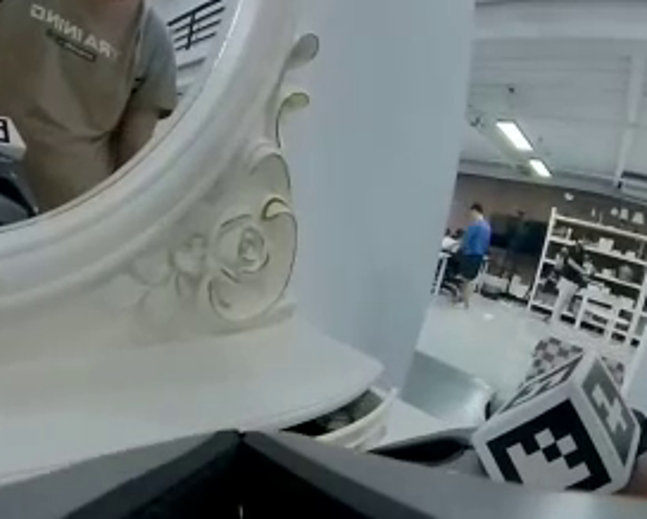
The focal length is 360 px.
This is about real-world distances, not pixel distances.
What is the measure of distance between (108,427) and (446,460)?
241 mm

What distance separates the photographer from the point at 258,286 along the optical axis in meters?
0.385

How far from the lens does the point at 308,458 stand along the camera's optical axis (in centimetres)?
9.1

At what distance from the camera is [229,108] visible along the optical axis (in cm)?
28.6

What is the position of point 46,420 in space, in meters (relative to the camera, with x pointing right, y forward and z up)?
(-0.169, 0.171, -0.104)

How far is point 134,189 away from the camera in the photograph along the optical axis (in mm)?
237

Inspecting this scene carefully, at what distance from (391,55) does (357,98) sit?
0.120 meters

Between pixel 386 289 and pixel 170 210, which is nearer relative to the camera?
pixel 170 210

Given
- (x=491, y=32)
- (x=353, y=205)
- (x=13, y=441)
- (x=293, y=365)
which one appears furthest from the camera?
(x=491, y=32)

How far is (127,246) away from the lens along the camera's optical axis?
0.245 m

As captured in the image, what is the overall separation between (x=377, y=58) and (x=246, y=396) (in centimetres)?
48.6

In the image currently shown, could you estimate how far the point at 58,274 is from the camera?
20.5 cm

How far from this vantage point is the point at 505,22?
245.7cm

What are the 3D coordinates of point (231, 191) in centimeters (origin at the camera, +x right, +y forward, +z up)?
(-8.5, 32.6, 6.5)

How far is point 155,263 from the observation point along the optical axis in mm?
282

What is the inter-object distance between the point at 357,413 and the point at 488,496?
291 mm

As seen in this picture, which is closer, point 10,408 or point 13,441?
point 13,441

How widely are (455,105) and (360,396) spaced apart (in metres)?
0.697

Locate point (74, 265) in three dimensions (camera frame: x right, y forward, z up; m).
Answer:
(-0.174, 0.214, -0.004)

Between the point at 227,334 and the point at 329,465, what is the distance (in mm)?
297

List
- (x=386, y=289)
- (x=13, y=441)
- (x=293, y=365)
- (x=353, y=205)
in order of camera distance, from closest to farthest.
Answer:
(x=13, y=441), (x=293, y=365), (x=353, y=205), (x=386, y=289)

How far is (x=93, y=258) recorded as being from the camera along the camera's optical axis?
22.4 centimetres
